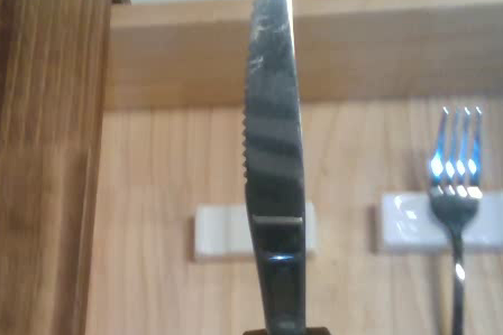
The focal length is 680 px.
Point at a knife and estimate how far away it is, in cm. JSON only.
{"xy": [272, 122], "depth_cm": 16.4}
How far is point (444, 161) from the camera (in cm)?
41.2
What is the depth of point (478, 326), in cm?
38.9
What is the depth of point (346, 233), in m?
0.42
